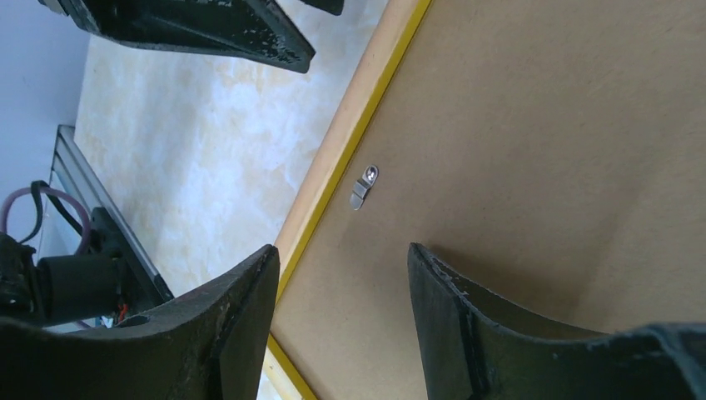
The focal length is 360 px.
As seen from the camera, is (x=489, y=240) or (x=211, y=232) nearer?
(x=489, y=240)

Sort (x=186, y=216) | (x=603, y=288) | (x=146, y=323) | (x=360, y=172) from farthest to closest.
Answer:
(x=186, y=216) > (x=360, y=172) > (x=603, y=288) > (x=146, y=323)

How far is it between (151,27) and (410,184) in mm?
121

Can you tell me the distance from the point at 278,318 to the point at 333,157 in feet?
0.33

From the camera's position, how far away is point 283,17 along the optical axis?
13.0 cm

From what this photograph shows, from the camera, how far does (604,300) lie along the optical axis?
0.12 meters

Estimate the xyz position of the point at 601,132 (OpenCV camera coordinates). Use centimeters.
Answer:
(8.1, -2.3, 11.6)

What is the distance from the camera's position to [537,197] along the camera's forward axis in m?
0.13

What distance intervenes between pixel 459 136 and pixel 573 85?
0.135 ft

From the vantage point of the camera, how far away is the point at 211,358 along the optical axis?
7.6 cm

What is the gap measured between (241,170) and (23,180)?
0.49 meters

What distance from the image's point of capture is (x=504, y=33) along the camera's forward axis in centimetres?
13.3

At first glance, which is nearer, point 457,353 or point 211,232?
point 457,353

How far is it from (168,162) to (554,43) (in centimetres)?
30.2

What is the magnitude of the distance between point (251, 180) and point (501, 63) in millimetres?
168

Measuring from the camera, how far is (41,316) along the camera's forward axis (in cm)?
29.7

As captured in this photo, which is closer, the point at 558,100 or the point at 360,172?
the point at 558,100

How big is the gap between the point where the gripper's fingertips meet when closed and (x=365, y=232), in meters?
0.02

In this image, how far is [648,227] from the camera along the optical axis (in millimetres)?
110

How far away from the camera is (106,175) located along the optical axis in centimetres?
40.9

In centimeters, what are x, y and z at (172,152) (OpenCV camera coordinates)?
(-15.7, -4.3, 31.1)

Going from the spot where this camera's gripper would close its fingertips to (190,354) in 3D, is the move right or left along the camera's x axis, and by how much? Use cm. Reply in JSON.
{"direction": "left", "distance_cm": 2.6}

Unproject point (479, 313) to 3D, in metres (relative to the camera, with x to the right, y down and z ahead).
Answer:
(0.028, 0.025, 0.080)

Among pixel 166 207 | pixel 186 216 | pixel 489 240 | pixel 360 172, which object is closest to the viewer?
pixel 489 240

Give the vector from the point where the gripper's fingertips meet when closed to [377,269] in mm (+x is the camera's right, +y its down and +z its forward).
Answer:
(15, 10, 17)

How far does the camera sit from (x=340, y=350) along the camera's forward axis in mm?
179

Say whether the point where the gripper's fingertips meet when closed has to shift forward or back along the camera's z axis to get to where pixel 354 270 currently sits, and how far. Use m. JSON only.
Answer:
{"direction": "forward", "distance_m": 0.025}
